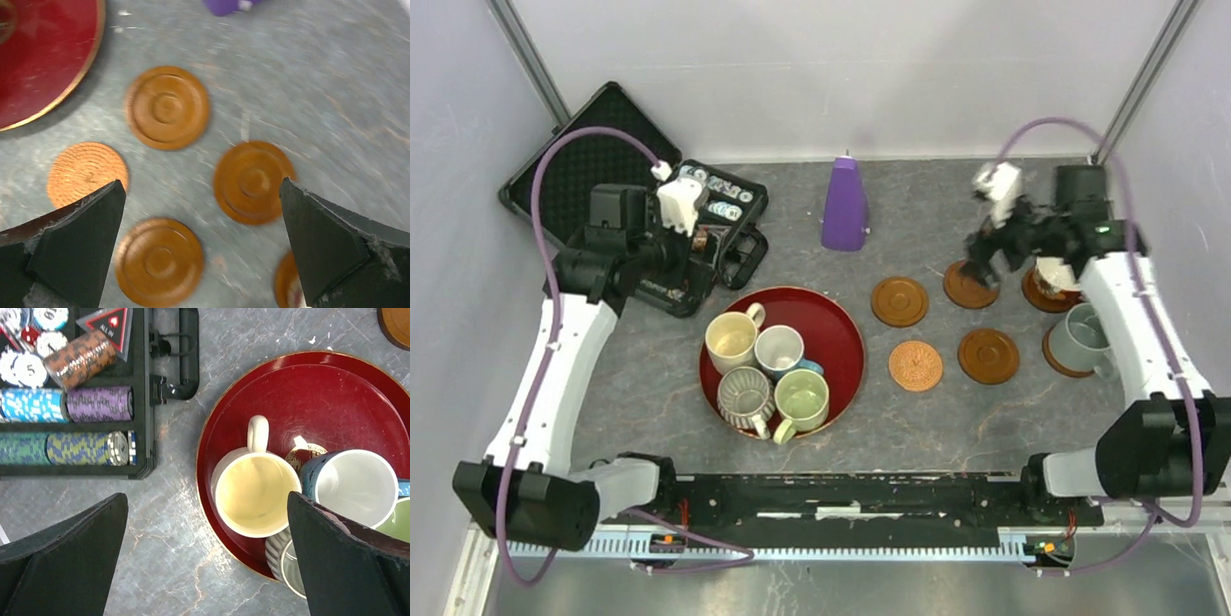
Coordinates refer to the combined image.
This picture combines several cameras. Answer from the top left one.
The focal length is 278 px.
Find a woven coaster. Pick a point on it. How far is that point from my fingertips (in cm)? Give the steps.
Where the fingertips would meet: pixel (201, 186), depth ≈ 15.0 cm
Woven coaster: pixel (87, 173), depth ≈ 34.5 cm
Forward = object depth − fingertip depth = 34.5 − 15.0 = 19.5 cm
Right of the fingertips ≈ -14.6 cm
Down from the fingertips ≈ 0.6 cm
Straight-line distance = √(forward² + right² + down²) = √(19.5² + (-14.6)² + 0.6²) = 24.4 cm
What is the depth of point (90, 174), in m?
0.345
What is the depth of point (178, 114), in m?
0.359
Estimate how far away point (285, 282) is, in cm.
34.5
